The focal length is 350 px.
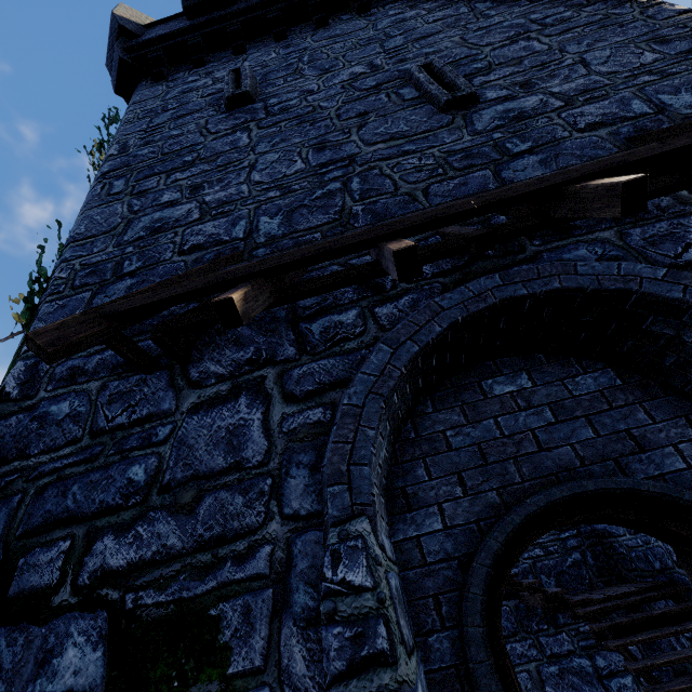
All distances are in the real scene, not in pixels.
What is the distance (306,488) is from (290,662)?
850mm

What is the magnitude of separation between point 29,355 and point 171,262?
1.69 m

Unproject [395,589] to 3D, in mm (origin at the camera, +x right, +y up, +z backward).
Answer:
(276, -1368, -1941)

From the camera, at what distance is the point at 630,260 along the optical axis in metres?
2.75

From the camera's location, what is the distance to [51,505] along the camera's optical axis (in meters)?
2.56

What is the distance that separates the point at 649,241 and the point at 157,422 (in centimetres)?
424

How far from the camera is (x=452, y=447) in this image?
3.01 metres

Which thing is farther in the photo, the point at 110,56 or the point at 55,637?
the point at 110,56

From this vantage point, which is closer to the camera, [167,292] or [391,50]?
[167,292]

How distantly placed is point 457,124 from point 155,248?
4092mm

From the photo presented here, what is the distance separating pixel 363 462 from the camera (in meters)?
2.19

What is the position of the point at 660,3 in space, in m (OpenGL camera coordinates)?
(4.71, 5.13, -5.19)

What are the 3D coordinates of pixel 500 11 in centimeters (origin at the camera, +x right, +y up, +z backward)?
(282, 612, -632)

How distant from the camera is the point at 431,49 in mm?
5965

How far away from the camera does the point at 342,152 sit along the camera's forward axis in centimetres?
459

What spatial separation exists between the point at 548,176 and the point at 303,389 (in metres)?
2.31

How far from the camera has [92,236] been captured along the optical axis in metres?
4.68

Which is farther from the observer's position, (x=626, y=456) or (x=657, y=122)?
(x=657, y=122)

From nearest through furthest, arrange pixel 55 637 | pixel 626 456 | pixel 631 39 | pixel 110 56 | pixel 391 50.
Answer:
pixel 55 637 < pixel 626 456 < pixel 631 39 < pixel 391 50 < pixel 110 56

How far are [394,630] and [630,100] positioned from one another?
18.6 ft

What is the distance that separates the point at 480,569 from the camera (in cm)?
239

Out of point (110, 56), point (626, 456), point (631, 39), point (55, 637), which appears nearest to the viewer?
point (55, 637)

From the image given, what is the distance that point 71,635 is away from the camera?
2.05 metres
